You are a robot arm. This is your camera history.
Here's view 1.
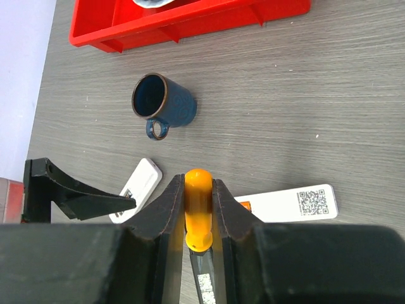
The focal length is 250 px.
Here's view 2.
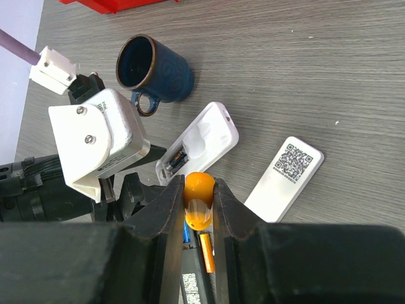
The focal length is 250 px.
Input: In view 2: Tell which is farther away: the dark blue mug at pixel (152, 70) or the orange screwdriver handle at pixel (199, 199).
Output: the dark blue mug
